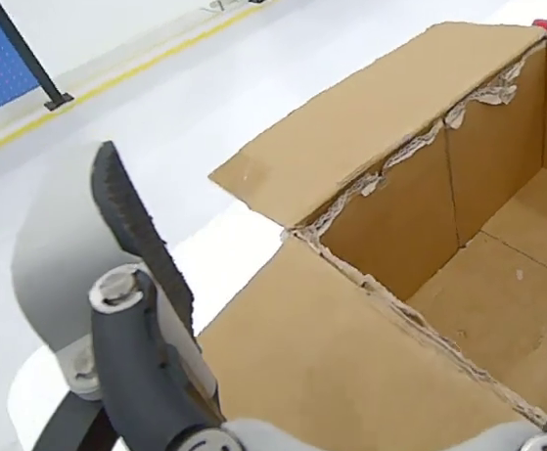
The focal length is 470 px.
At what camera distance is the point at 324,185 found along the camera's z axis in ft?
1.035

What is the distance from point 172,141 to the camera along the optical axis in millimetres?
2134

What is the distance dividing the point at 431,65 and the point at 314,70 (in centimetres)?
194.6

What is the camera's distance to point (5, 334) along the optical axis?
160.4 centimetres

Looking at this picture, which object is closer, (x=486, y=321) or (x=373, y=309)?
(x=373, y=309)

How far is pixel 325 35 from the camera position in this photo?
249.5 cm

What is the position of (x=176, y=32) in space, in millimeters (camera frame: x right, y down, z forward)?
(-634, -1243, 3076)

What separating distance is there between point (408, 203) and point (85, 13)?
2777 mm

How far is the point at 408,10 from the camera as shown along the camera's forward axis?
7.989ft

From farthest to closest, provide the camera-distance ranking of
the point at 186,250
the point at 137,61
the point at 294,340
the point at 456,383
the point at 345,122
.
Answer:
the point at 137,61, the point at 186,250, the point at 345,122, the point at 294,340, the point at 456,383

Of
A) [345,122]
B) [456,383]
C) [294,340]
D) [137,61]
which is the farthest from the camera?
[137,61]

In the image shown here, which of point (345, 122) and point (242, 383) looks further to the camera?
point (345, 122)

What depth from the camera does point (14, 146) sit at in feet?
8.329

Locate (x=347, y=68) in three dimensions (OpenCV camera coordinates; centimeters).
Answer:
(34.2, -74.3, 216.0)

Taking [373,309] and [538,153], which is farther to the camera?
[538,153]

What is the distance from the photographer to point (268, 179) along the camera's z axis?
1.120ft

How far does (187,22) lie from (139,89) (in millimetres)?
845

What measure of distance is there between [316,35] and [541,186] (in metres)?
2.316

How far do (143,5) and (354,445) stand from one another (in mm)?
2997

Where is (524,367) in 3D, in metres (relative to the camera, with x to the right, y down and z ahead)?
(0.188, 0.110, 0.339)

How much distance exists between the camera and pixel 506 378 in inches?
13.34

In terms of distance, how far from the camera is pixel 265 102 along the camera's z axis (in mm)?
2143

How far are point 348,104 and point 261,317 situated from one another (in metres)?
0.196
